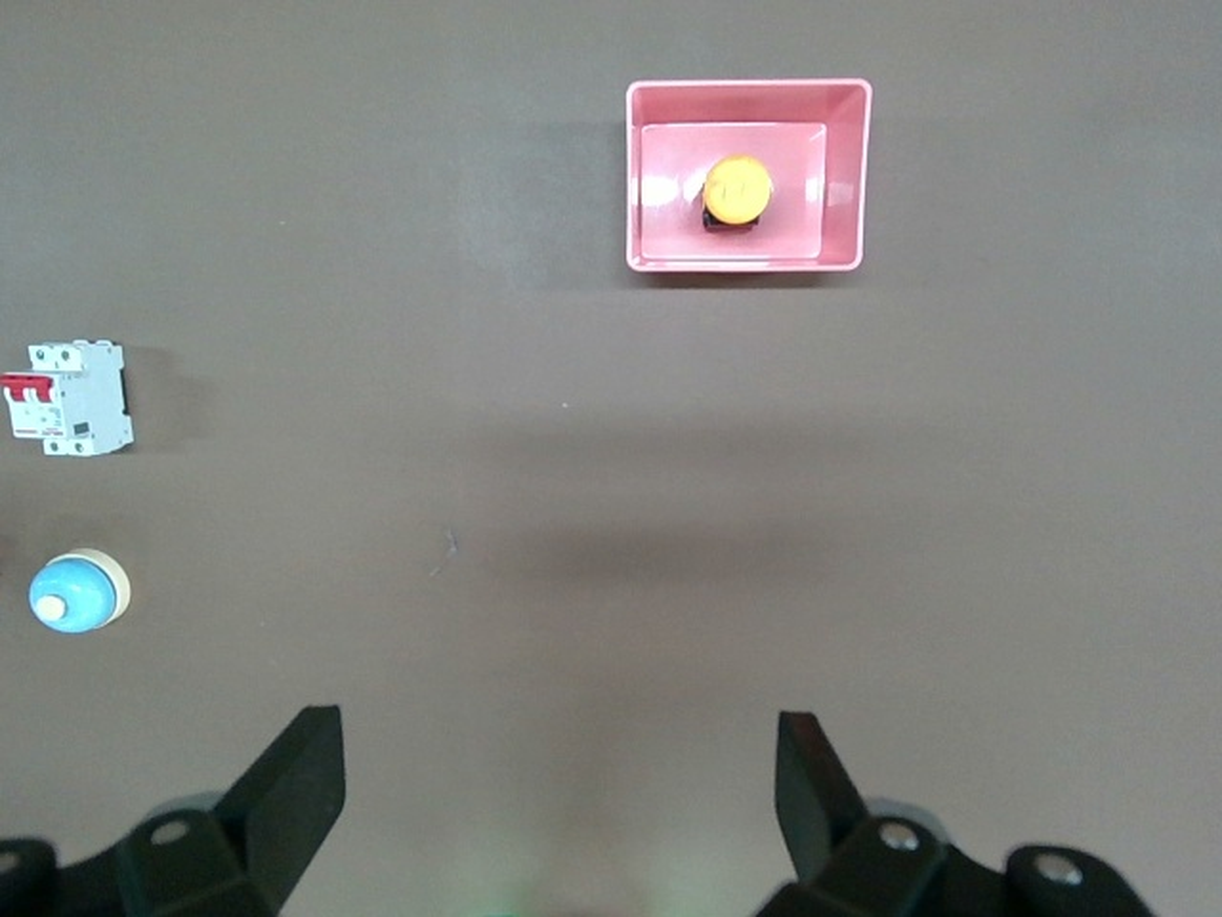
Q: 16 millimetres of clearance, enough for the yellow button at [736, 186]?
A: no
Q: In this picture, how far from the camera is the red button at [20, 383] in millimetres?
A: 487 millimetres
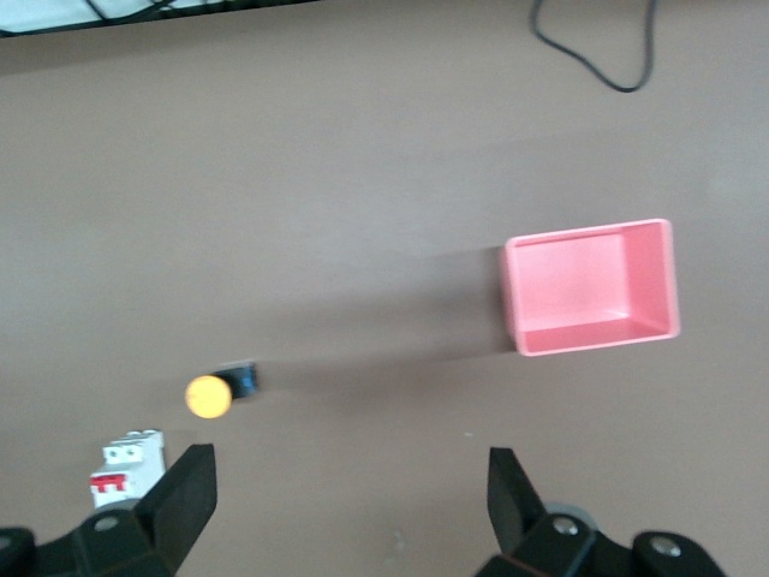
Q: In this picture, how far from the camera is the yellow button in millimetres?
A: 417 millimetres
